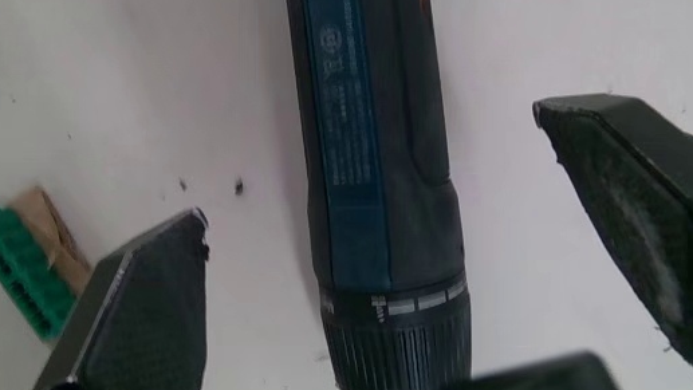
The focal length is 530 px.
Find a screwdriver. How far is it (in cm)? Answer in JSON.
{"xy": [363, 73], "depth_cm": 11.7}
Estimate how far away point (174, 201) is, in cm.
15.2
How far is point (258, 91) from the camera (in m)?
0.149
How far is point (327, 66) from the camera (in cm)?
12.0
